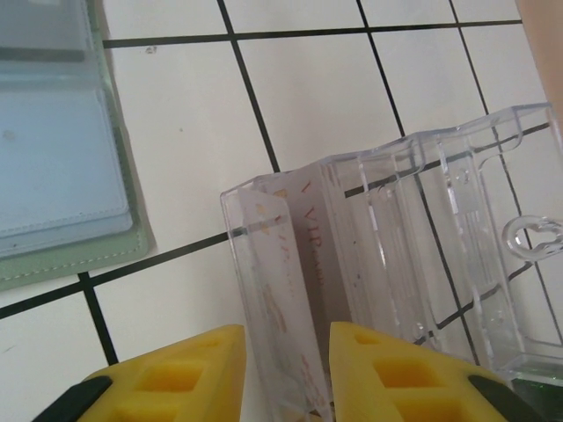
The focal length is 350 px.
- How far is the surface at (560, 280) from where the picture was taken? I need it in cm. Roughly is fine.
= 29
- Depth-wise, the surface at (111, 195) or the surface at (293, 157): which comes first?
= surface at (111, 195)
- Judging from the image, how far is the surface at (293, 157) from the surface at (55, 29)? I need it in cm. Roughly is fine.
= 12
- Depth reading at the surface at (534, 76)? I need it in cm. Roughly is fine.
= 32
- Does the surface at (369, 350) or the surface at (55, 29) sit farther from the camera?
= surface at (55, 29)
